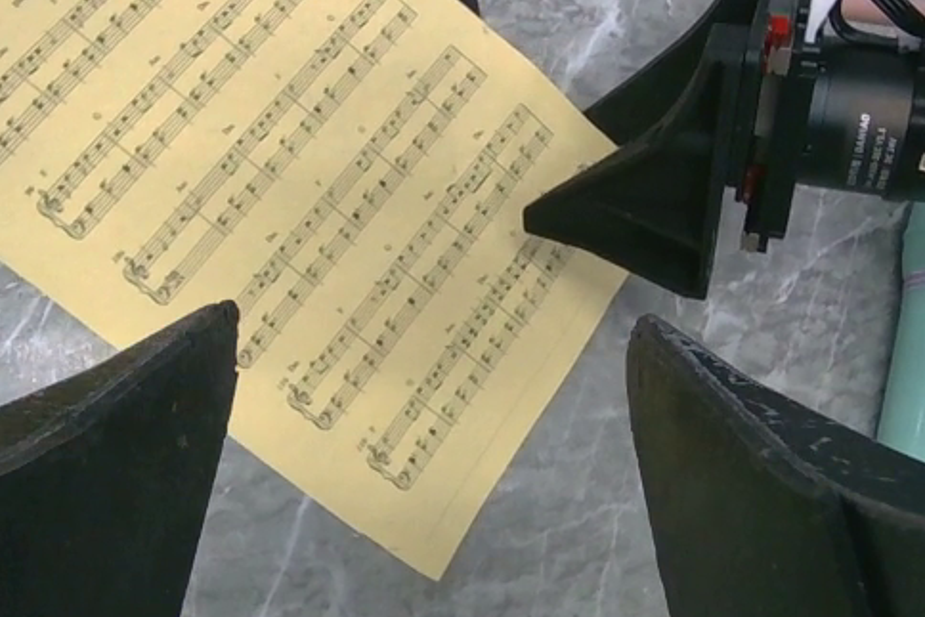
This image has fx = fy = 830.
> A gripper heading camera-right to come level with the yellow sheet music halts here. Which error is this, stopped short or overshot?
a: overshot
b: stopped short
a
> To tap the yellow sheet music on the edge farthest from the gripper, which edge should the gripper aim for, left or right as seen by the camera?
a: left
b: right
a
